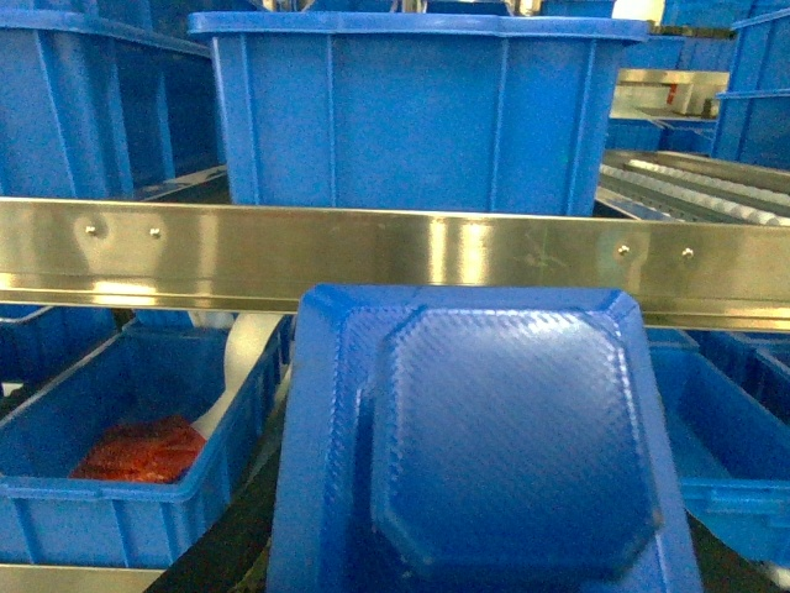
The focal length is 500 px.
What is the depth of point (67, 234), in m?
0.406
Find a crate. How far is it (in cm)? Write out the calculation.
Pixel: (410, 126)
Edge pixels: (221, 106), (606, 117)
Apparent size = sqrt((606 - 221)**2 + (117 - 106)**2) = 385 px
True size ~ 30.2 cm
Depth = focal length * true size / apparent size = 500 * 30.2 / 385 = 39.2 cm
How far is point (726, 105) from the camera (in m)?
1.122
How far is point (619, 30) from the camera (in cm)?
36.1
